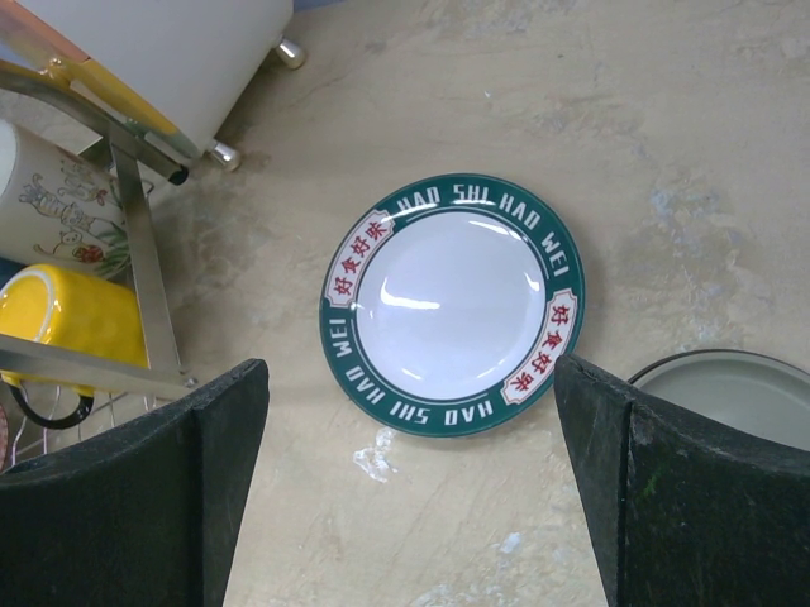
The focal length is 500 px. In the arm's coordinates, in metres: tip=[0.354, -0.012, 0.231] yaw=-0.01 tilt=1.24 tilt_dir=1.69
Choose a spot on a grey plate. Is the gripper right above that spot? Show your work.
Grey plate: pixel (752, 392)
Where the gripper would land: (523, 427)
Offset right in the image ≈ 0.136 m
Offset up in the image ≈ 0.012 m
Image right, in the arm's axes = (cos(yaw), sin(yaw)) = (cos(-0.01), sin(-0.01)) = (1.000, -0.010)
Image up, in the arm's axes = (-sin(yaw), cos(yaw)) = (0.010, 1.000)
Move = offset right · image right + offset up · image up = 0.136 · (1.000, -0.010) + 0.012 · (0.010, 1.000) = (0.136, 0.011) m
New position = tip + move = (0.354, -0.012) + (0.136, 0.011) = (0.490, -0.001) m
Distance to move = √(0.136² + 0.011²) = 0.136 m
Lined up (within 0.02 m)? 0.136 ≥ 0.02, so no
